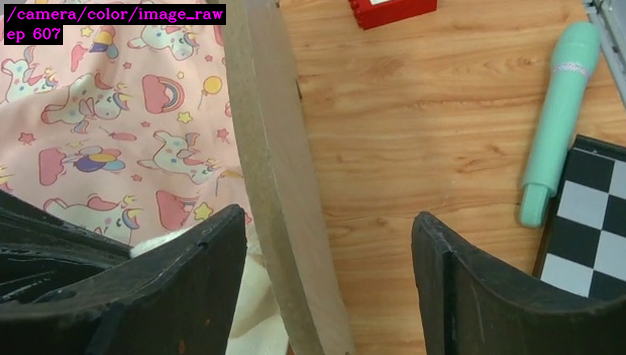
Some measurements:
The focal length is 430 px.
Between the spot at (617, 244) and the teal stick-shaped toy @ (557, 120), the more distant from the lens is the teal stick-shaped toy @ (557, 120).
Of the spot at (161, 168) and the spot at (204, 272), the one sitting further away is the spot at (161, 168).
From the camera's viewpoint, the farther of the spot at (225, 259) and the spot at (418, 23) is the spot at (418, 23).
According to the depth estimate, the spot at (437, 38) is 50.9 cm from the camera.
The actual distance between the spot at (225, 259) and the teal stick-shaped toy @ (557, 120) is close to 38.4 cm.
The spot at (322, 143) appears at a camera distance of 47.0 cm.
